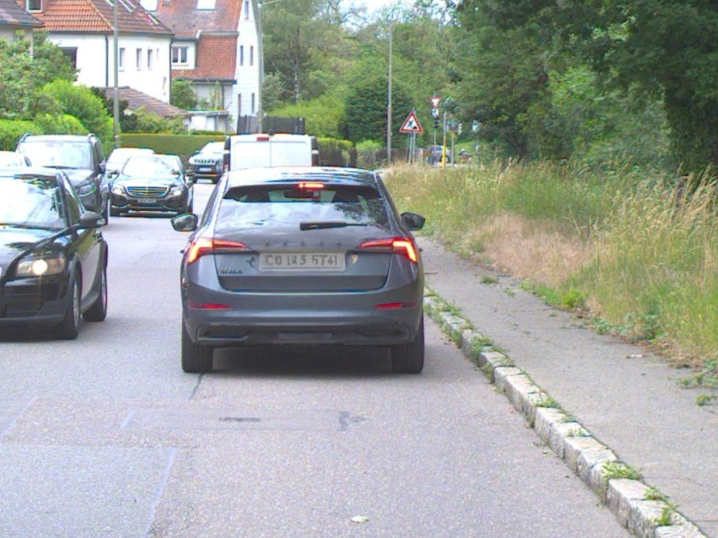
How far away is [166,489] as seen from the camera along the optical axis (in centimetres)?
1261

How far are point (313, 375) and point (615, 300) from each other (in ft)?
22.1

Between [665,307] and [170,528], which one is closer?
[170,528]

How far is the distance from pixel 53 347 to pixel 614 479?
10.0m

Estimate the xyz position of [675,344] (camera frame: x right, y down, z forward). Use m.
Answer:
(2.45, 0.58, 21.09)

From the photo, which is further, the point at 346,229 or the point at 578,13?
the point at 578,13

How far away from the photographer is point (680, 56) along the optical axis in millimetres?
34581

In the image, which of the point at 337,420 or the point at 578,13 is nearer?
the point at 337,420

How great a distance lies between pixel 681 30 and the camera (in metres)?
34.6

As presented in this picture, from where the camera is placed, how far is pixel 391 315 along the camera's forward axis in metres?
18.1

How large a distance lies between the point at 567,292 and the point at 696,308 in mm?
7871

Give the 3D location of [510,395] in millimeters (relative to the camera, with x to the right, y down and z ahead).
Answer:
(1007, 834, 18128)

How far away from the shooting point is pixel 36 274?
21841 millimetres

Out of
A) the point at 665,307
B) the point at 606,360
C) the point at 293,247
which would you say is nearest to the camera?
the point at 293,247

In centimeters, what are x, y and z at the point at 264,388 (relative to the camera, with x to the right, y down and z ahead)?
(-64, 80, 1835)

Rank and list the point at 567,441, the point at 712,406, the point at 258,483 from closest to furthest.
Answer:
1. the point at 258,483
2. the point at 567,441
3. the point at 712,406

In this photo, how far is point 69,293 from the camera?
21.9 metres

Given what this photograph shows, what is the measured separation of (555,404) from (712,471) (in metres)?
3.44

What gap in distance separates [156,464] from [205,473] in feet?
1.50

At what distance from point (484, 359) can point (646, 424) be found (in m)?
6.35

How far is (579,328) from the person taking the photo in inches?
924

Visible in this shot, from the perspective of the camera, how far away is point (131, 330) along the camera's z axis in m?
24.5

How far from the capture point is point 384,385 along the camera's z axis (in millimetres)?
18763
